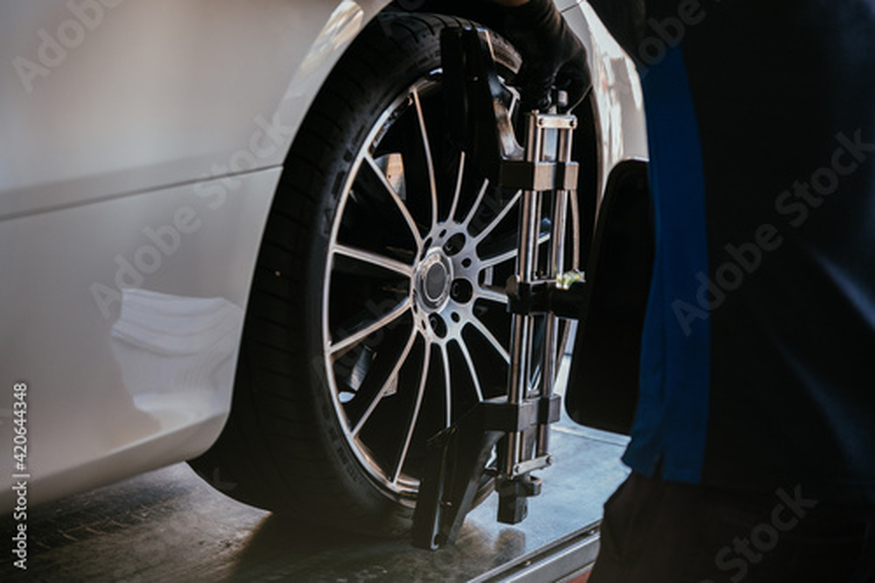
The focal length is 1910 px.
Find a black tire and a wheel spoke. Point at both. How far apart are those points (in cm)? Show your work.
Black tire: at (368, 295), depth ≈ 236.3 cm
Wheel spoke: at (413, 414), depth ≈ 237.1 cm
Gap in the image plane ≈ 15.8 cm
Depth gap = 237.1 - 236.3 = 0.8 cm
Straight-line distance = √(gap in the image plane² + depth gap²) = √(15.8² + 0.8²) = 15.8 cm
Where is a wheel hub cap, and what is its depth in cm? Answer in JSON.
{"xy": [434, 282], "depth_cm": 236.0}
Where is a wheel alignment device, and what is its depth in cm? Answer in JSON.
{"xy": [522, 298], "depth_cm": 232.5}
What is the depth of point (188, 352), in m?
2.014
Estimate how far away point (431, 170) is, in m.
2.365
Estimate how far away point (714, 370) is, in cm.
156.5
